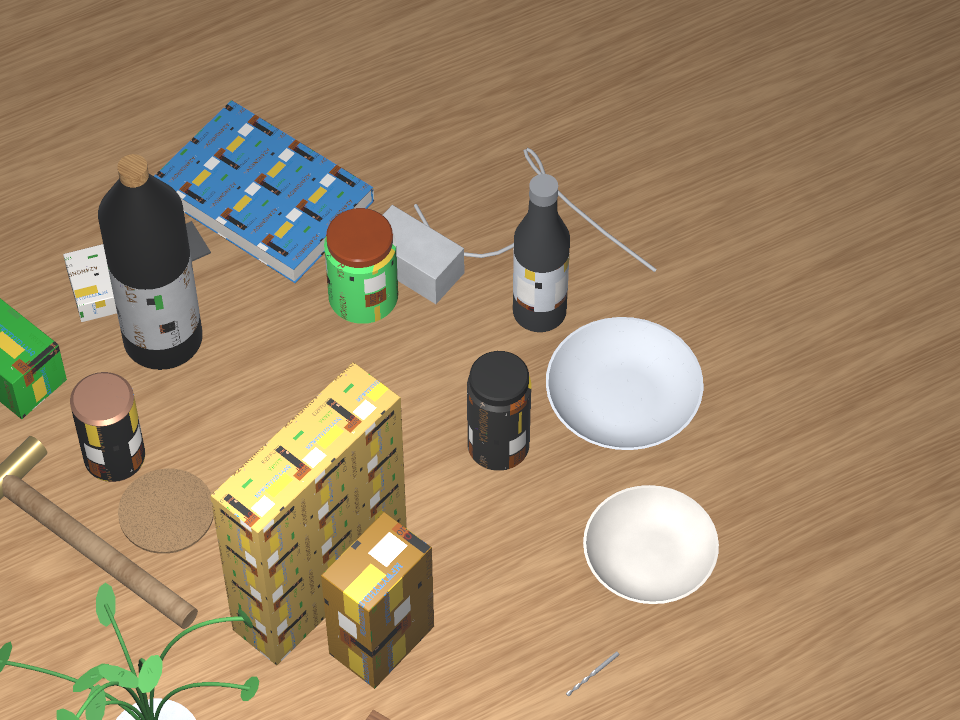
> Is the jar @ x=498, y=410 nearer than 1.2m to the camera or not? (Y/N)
N
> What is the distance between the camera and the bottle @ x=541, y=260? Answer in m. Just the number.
2.86
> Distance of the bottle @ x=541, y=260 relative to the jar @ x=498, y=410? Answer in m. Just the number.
0.19
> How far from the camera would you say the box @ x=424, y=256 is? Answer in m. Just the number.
2.97
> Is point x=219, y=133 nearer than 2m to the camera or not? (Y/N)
N
